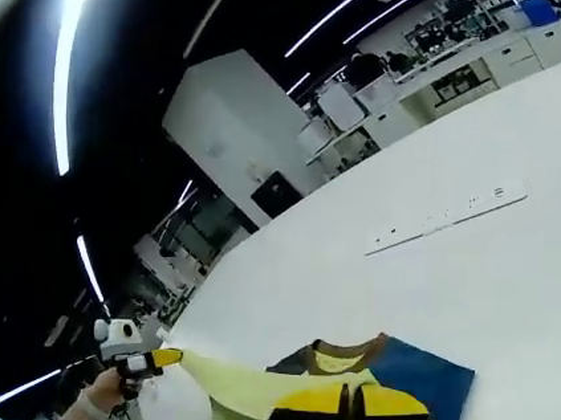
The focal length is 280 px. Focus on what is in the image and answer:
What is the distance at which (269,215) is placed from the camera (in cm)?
297.0

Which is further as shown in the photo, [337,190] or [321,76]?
[321,76]

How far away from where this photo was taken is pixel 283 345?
45.3 cm

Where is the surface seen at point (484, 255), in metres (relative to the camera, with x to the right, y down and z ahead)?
(0.232, 0.046, 0.256)

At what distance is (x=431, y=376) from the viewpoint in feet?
0.615

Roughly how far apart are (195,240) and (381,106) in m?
4.510

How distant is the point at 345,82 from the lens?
2.242 metres

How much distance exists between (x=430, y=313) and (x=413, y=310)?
1.05 inches

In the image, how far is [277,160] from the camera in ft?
9.305

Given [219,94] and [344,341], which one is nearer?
[344,341]

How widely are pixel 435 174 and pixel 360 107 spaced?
1.937m

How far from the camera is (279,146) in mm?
2922

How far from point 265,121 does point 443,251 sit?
2.880m

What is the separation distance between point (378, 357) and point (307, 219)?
0.719 metres

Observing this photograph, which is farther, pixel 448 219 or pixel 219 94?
pixel 219 94

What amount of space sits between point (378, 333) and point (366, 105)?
2.225 meters

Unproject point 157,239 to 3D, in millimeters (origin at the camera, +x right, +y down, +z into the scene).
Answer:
(-2729, 535, 5715)

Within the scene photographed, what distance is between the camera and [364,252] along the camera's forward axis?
483mm

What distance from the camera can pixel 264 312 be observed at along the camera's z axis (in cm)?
63.1

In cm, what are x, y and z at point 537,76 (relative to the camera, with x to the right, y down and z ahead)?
(67.5, -43.1, 47.4)

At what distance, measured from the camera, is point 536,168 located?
269 mm

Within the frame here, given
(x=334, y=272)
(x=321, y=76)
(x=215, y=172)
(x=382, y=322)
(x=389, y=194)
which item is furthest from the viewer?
(x=321, y=76)

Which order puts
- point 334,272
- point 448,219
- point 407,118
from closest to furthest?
point 448,219 → point 334,272 → point 407,118
